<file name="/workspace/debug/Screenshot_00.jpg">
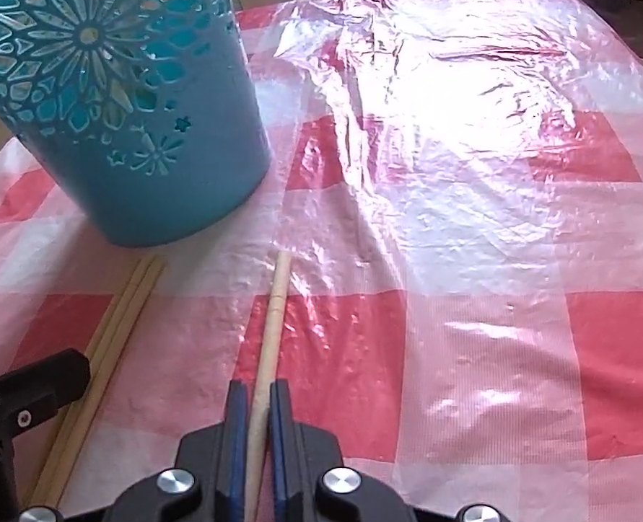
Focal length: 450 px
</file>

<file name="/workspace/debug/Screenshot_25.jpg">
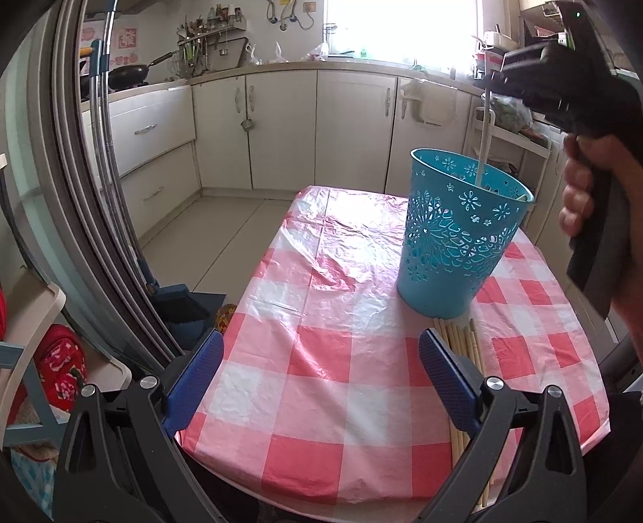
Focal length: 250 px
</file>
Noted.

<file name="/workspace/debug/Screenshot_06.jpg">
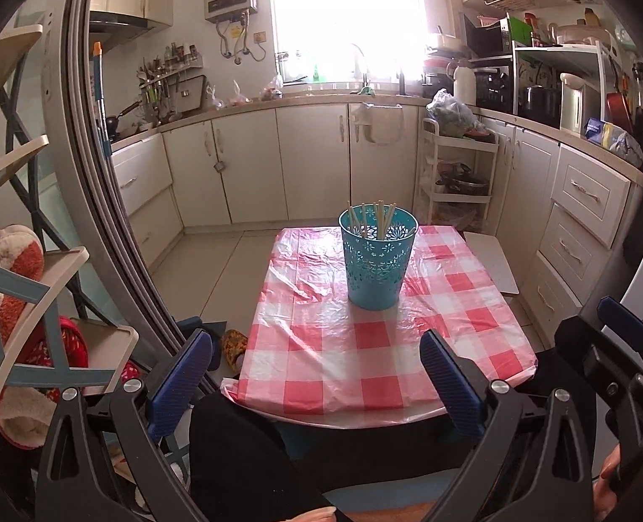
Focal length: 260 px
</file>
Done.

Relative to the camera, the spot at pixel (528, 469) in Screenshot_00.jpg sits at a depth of 99 mm.
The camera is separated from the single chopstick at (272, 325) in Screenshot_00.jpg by 147 mm.
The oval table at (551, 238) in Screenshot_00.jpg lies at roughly 147 mm from the camera.
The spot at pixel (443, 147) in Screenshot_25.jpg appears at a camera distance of 996 mm.
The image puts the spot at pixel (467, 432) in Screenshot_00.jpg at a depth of 110 mm.
